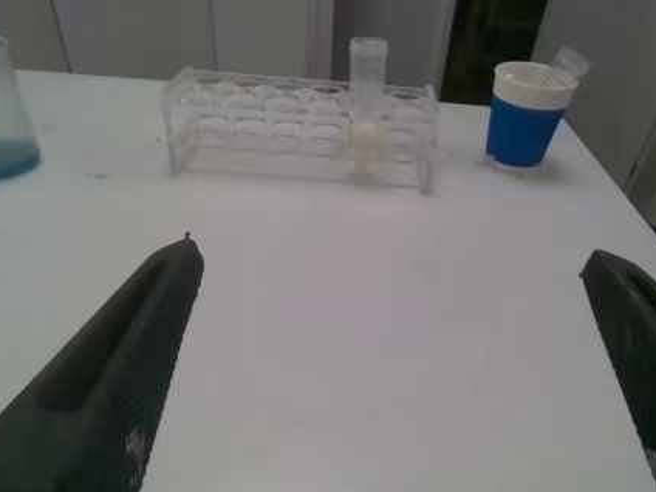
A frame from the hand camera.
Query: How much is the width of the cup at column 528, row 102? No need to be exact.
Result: 6 cm
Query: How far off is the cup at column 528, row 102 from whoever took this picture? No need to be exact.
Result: 46 cm
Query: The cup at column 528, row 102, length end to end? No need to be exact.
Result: 10 cm
